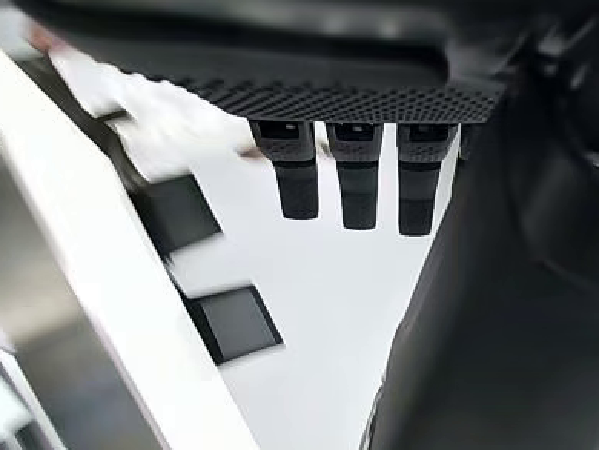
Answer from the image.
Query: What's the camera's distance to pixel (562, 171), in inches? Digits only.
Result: 1.7
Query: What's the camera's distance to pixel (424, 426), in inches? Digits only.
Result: 2.4
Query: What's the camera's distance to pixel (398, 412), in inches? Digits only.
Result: 2.5
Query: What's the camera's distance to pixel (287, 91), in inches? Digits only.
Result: 2.8
